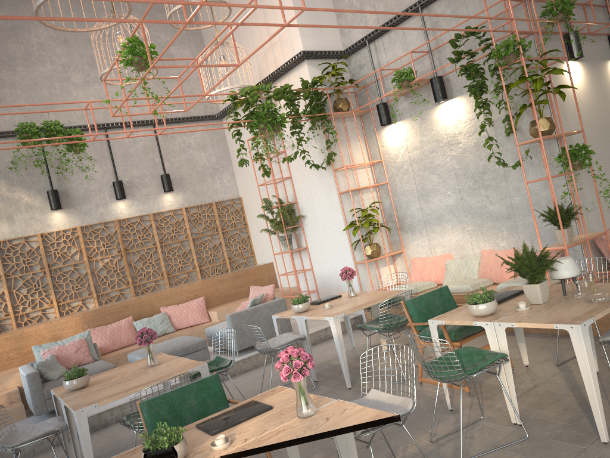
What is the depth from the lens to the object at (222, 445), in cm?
290.4
